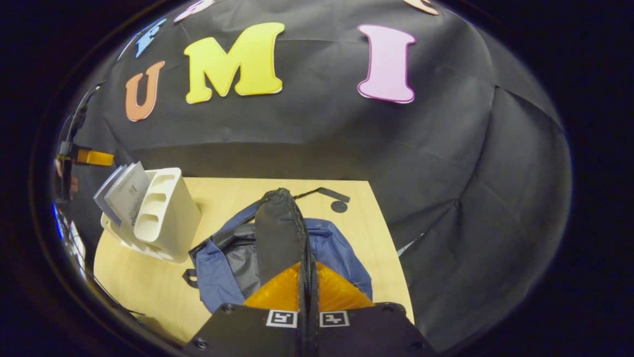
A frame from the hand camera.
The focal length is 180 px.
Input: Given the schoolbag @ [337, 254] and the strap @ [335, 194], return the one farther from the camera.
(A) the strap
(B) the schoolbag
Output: A
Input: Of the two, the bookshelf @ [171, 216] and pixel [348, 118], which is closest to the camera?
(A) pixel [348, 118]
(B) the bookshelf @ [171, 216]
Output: B
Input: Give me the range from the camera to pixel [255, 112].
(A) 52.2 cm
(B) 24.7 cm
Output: A
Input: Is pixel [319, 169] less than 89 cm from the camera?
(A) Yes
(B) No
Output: A
